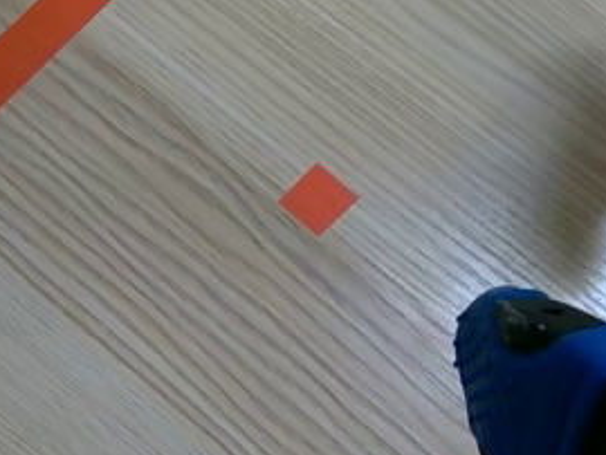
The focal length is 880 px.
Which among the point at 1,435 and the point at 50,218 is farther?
the point at 50,218

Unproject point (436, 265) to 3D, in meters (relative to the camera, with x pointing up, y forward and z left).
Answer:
(-0.014, 0.310, -0.047)

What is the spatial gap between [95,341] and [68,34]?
116mm

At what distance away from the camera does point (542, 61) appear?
0.339m

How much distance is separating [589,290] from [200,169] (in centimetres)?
14.4

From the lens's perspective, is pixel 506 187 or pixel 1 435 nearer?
pixel 1 435

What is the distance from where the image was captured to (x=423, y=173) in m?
0.321

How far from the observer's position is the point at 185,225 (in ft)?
1.008

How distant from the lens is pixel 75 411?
28.4cm

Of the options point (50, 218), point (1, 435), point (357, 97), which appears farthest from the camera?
point (357, 97)

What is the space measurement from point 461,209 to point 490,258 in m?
0.021

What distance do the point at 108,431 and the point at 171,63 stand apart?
5.30 inches

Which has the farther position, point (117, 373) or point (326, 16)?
point (326, 16)

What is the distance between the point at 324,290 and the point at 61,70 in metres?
0.125

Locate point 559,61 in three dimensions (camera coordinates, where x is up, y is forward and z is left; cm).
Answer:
(6.2, 34.0, -9.7)

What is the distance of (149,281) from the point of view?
0.983 ft

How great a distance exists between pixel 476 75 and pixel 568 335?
0.245 meters

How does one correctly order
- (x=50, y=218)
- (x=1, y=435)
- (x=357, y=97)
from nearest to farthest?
1. (x=1, y=435)
2. (x=50, y=218)
3. (x=357, y=97)

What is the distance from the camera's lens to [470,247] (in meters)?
0.313

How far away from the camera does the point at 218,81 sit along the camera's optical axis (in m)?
0.325

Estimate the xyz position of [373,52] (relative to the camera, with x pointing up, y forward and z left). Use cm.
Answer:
(6.5, 33.4, -2.6)

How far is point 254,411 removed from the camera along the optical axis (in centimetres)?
28.9

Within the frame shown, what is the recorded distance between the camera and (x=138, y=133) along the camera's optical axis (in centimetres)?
31.6
